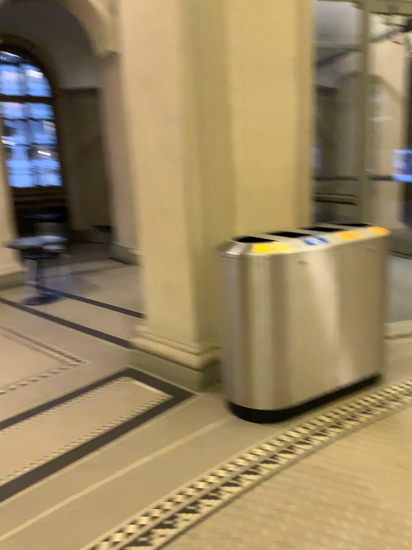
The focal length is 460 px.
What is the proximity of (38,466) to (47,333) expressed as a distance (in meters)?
1.98

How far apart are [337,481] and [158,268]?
1.63 meters

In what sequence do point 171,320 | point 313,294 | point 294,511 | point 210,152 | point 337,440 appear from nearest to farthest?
point 294,511 → point 337,440 → point 313,294 → point 210,152 → point 171,320

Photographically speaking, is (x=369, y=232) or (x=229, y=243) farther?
(x=369, y=232)

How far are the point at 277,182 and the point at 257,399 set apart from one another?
4.94 feet

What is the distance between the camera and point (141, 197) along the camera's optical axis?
2994 mm

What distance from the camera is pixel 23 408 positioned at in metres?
2.81

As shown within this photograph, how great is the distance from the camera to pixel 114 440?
96.0 inches

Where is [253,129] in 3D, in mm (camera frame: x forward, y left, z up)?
(2938, -310, 902)

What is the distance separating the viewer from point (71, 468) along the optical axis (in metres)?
2.22

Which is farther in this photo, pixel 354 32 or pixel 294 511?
pixel 354 32

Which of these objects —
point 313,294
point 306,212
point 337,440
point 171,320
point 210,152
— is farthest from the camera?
point 306,212

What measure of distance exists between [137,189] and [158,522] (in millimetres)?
1962

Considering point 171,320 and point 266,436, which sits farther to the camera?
point 171,320

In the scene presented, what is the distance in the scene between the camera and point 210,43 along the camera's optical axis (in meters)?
2.69

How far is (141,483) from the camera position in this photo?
2.09 metres

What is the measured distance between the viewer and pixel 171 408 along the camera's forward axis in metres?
2.73

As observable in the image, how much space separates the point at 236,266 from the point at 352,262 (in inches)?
32.4

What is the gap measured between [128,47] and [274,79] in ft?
3.13

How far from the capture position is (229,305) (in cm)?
243

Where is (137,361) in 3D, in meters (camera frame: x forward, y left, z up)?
(3.34, 0.50, -0.67)

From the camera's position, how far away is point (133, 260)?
3.24 m

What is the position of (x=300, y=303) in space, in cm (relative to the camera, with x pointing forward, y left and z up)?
(257, -54, -19)
